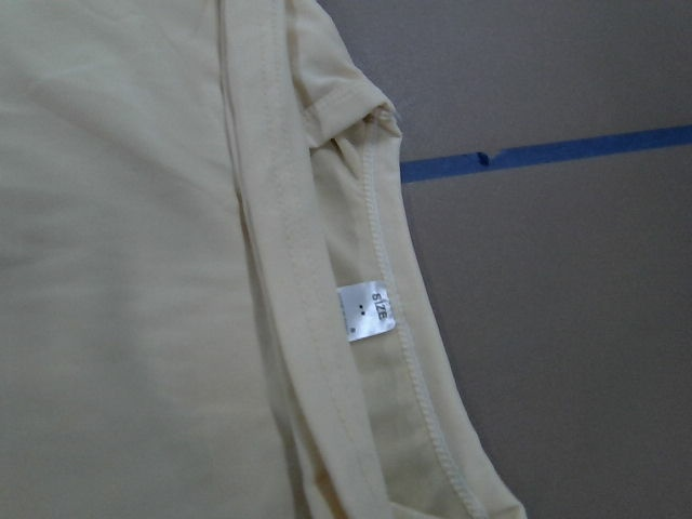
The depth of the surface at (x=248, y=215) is 19.1 cm.
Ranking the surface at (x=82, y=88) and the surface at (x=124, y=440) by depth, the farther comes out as the surface at (x=82, y=88).
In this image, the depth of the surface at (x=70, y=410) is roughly 16.6 cm.
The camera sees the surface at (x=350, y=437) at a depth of 17.2 cm.
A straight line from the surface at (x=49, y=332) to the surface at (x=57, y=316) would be 0.6 cm long.
